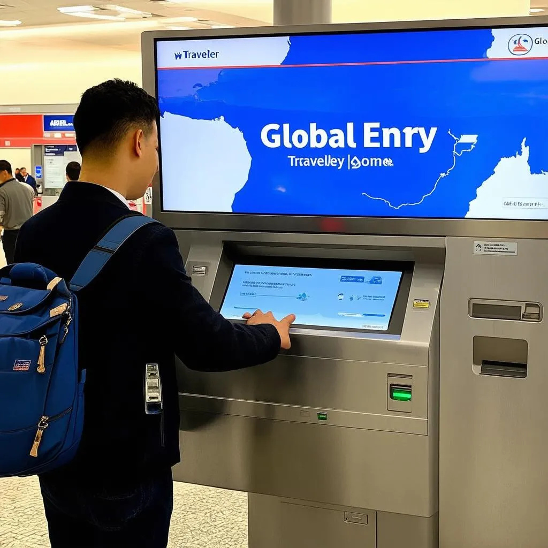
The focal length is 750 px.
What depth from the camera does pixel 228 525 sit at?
10.9 feet

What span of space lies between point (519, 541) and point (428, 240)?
898mm

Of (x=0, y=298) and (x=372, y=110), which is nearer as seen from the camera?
(x=0, y=298)

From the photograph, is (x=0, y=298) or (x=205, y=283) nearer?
(x=0, y=298)

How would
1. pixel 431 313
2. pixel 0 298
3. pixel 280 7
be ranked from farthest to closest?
pixel 280 7, pixel 431 313, pixel 0 298

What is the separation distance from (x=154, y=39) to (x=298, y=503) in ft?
5.11

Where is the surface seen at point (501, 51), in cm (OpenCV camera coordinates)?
(61, -60, 202)

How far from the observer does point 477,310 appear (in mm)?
2123

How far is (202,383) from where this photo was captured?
235 centimetres

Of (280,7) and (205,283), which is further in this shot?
(280,7)

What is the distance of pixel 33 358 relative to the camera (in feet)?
5.36

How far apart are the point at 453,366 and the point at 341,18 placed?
8.37 metres

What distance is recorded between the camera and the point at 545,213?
2041 mm

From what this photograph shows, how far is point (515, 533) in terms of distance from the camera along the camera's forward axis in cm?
214

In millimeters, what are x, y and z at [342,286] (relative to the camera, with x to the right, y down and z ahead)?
(206, 38, 2250)

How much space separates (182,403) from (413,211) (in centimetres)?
94

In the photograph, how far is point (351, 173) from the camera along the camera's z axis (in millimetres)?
2225

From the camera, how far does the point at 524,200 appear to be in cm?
206

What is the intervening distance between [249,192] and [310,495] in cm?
95

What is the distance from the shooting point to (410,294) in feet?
7.06

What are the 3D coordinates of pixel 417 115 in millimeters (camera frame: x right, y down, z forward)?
(407, -451, 2131)

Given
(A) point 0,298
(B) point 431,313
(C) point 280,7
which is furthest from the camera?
(C) point 280,7

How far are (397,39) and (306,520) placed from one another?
1530 millimetres
